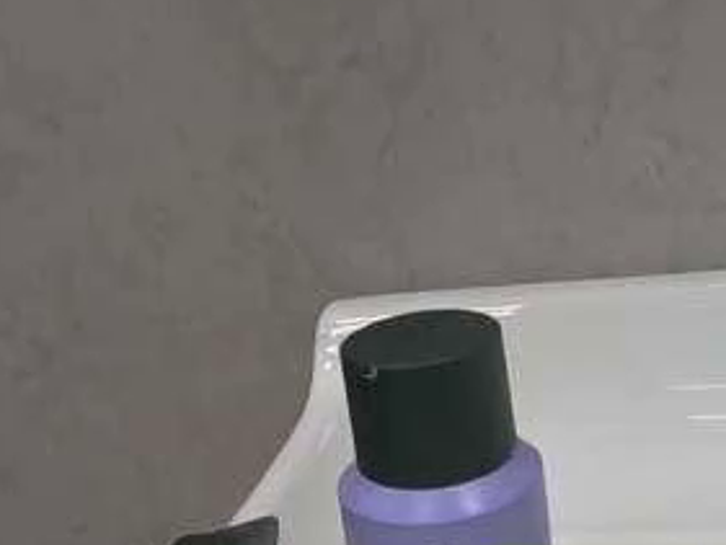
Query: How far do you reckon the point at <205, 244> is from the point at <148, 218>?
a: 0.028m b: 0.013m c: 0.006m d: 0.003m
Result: a
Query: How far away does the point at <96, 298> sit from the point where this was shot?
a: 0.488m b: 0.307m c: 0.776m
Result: a
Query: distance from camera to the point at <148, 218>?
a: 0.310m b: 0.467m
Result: b
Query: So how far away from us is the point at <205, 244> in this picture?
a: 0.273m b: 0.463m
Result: b
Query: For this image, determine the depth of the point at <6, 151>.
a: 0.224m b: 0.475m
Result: b
